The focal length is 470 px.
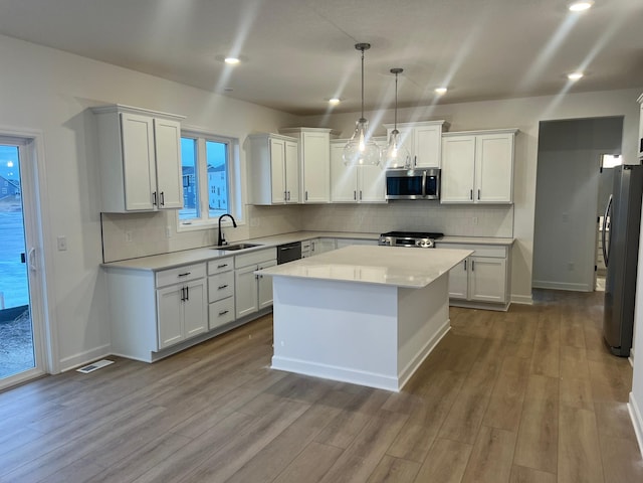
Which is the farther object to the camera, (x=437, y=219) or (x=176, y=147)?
(x=437, y=219)

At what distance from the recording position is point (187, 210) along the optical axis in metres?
5.42

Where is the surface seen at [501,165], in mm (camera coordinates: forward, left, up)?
(5859, -2270, 955)

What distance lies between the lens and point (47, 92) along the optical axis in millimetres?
3779

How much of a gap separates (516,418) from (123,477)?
96.1 inches

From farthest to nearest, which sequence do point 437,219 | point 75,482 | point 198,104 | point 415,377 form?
1. point 437,219
2. point 198,104
3. point 415,377
4. point 75,482

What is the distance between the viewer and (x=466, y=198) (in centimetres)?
610

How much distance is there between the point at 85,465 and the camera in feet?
8.51

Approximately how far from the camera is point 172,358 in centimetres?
426

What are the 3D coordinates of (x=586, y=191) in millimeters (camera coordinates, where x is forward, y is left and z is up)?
(6859, -3901, 733)

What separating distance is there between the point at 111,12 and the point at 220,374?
2779 mm

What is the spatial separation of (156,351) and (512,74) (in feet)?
14.4

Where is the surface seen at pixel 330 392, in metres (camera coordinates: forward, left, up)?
(3.51, -0.06, -1.14)

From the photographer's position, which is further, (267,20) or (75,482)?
(267,20)

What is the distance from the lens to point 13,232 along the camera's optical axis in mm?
3686

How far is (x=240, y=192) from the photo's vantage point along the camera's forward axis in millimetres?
6055

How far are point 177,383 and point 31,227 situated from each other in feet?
5.64

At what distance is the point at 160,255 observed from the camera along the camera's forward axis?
4805 millimetres

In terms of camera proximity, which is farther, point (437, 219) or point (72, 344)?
point (437, 219)

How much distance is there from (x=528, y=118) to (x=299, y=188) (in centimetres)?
317

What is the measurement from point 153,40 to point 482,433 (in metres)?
3.67

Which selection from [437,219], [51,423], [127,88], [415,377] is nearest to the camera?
[51,423]

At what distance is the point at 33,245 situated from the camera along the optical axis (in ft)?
12.4
